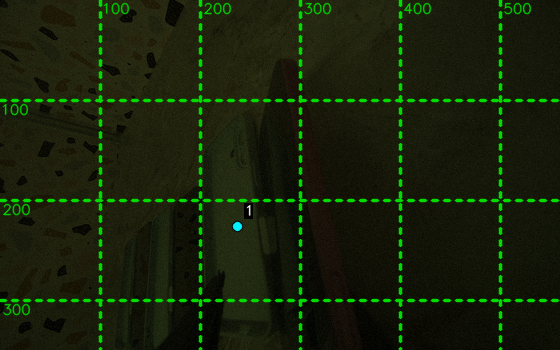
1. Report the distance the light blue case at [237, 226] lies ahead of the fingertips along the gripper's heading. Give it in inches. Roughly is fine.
about 2 inches
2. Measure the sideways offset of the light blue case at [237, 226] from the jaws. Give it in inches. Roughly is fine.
1 inch left
